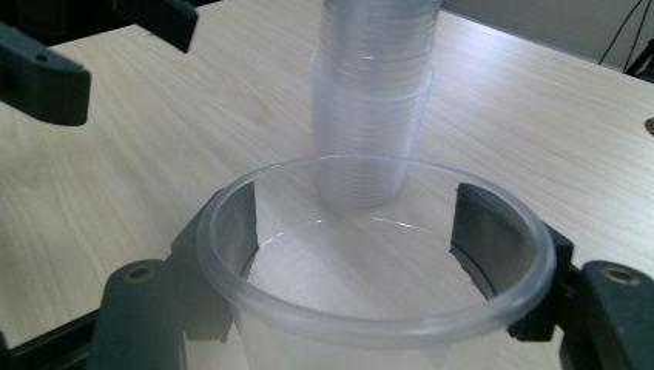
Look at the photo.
Relative to the camera, the spot at pixel 54,228 sits at a depth of 22.6 cm.
The 3D distance between the spot at pixel 147,90 and the spot at pixel 449,139 comes to 30.0 cm.
Between the spot at pixel 477,26 and the spot at pixel 485,82, the distance is 15.0 cm.
The depth of the spot at pixel 232,90 is 34.2 cm.
The spot at pixel 449,139 sits 29.4 cm from the camera.
The spot at pixel 477,26 has a depth from the camera of 45.7 cm.
